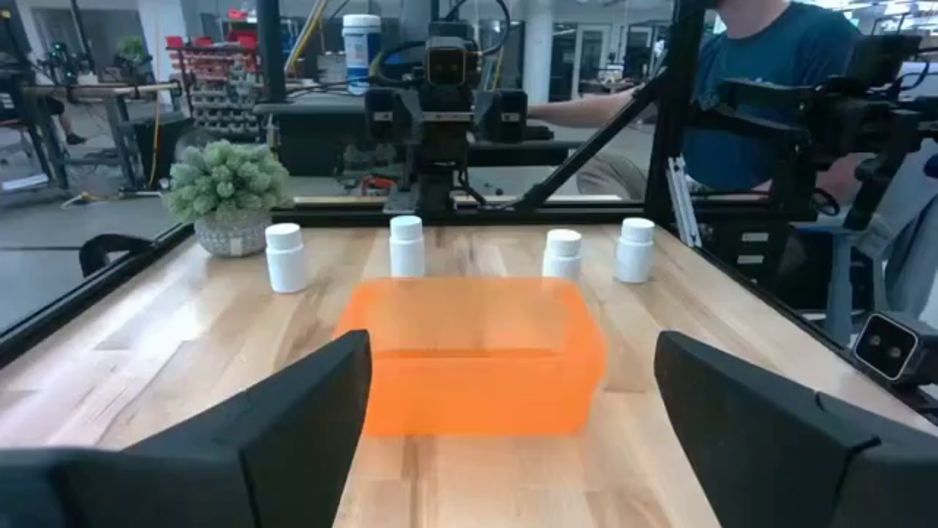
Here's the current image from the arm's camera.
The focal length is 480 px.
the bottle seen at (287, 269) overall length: 78 mm
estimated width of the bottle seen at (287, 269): 42 mm
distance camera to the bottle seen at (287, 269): 548 mm
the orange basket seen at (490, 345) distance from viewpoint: 448 mm
